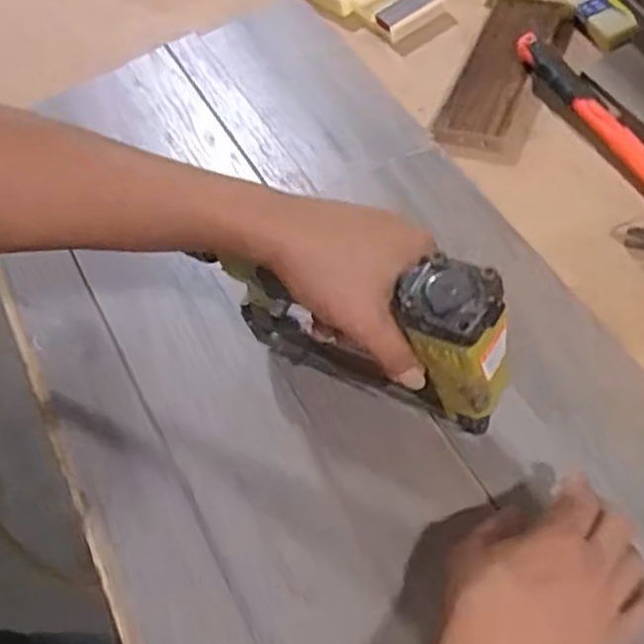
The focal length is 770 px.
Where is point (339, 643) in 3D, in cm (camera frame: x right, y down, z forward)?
(1.0, 18.5, 42.7)

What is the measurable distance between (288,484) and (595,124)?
0.380 metres

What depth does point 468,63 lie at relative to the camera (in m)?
0.700

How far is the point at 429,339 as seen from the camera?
37.3cm

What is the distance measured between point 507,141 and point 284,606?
0.418 meters

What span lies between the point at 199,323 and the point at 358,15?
0.379 metres

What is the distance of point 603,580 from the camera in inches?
14.55

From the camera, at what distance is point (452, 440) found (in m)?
0.487

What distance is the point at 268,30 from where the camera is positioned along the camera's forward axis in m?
0.796

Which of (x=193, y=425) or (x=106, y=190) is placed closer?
(x=106, y=190)

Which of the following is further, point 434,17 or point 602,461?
point 434,17

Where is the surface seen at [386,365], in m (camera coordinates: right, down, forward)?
(0.034, 0.023, 0.395)

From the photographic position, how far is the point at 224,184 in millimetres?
376

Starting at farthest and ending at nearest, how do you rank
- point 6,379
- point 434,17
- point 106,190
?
1. point 6,379
2. point 434,17
3. point 106,190

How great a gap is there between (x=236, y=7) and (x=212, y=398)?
1.498 feet

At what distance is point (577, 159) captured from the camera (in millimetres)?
621

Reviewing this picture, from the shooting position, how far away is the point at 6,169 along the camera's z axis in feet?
1.154

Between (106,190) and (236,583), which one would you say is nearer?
(106,190)

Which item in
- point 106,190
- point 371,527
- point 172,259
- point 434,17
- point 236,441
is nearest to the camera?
point 106,190

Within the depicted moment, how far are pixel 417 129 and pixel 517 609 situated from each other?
0.445 metres

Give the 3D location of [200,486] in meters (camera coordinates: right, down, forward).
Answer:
(-0.080, 0.111, 0.516)

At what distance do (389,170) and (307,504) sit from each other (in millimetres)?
309

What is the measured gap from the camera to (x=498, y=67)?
26.88 inches
